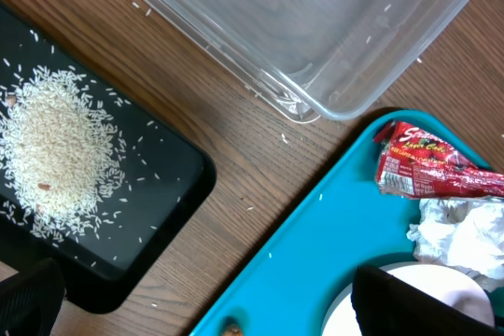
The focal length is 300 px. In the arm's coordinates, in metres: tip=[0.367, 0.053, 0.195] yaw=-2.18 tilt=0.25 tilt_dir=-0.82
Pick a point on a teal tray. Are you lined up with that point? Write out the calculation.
Teal tray: pixel (342, 232)
Spot straight below the gripper: (197, 160)
Offset right in the image ≈ 0.150 m
Offset up in the image ≈ -0.076 m
Image right, in the arm's axes = (cos(yaw), sin(yaw)) = (cos(-2.18), sin(-2.18)) = (-0.572, -0.820)
Image up, in the arm's axes = (-sin(yaw), cos(yaw)) = (0.820, -0.572)
Move = offset right × image right + offset up × image up = 0.150 × (-0.572, -0.820) + (-0.076) × (0.820, -0.572) = (-0.148, -0.080) m
Target = tip + move = (0.367, 0.053) + (-0.148, -0.080) = (0.219, -0.027) m
Distance to move = √((-0.148)² + (-0.080)²) = 0.168 m
Lined up (within 0.02 m)? 0.168 ≥ 0.02, so no
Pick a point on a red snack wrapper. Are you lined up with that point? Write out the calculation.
Red snack wrapper: pixel (425, 171)
Spot straight below the gripper: (197, 160)
Offset right in the image ≈ 0.209 m
Offset up in the image ≈ -0.006 m
Image right, in the arm's axes = (cos(yaw), sin(yaw)) = (cos(-2.18), sin(-2.18)) = (-0.572, -0.820)
Image up, in the arm's axes = (-sin(yaw), cos(yaw)) = (0.820, -0.572)
Move = offset right × image right + offset up × image up = 0.209 × (-0.572, -0.820) + (-0.006) × (0.820, -0.572) = (-0.124, -0.168) m
Target = tip + move = (0.367, 0.053) + (-0.124, -0.168) = (0.243, -0.115) m
Distance to move = √((-0.124)² + (-0.168)²) = 0.209 m
Lined up (within 0.02 m)? 0.209 ≥ 0.02, so no
